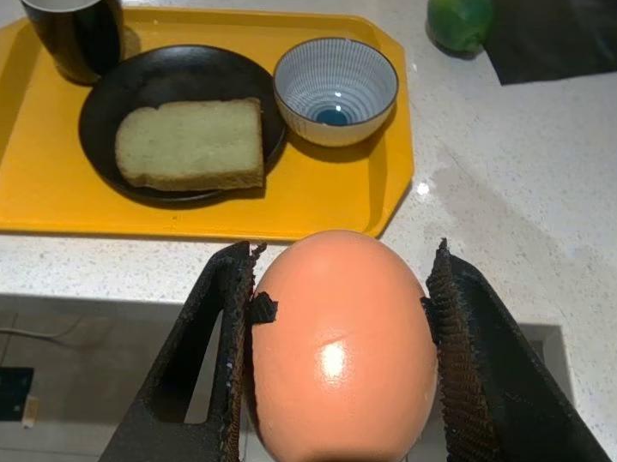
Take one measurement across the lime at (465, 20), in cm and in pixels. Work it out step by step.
Physical span: about 6.6 cm
Endpoints: (427, 20), (492, 20)
Apparent span = 492 - 427 = 65 px
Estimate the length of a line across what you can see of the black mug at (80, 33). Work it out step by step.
Physical span: about 7.7 cm
Endpoints: (37, 33), (122, 33)
Apparent span = 122 - 37 = 85 px
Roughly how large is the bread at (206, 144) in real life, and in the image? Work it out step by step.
Physical span: about 13.3 cm
Endpoints: (116, 150), (261, 142)
Apparent span = sqrt((261 - 116)^2 + (150 - 142)^2) = 145 px
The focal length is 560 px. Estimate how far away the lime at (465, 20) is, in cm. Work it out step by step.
Distance = focal length * physical span / apparent span = 560 * 6.6 / 65 = 56.9 cm
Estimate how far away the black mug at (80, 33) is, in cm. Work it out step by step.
Distance = focal length * physical span / apparent span = 560 * 7.7 / 85 = 50.7 cm
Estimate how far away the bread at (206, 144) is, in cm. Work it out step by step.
Distance = focal length * physical span / apparent span = 560 * 13.3 / 145 = 51.4 cm
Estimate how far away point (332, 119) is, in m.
0.536
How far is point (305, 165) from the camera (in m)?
0.543
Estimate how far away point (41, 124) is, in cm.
55.7
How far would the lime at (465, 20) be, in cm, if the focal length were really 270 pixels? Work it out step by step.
Distance = focal length * physical span / apparent span = 270 * 6.6 / 65 = 27.4 cm
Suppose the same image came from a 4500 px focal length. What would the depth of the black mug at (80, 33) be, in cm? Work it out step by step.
Distance = focal length * physical span / apparent span = 4500 * 7.7 / 85 = 407.6 cm
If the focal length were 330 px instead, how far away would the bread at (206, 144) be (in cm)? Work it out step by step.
Distance = focal length * physical span / apparent span = 330 * 13.3 / 145 = 30.3 cm
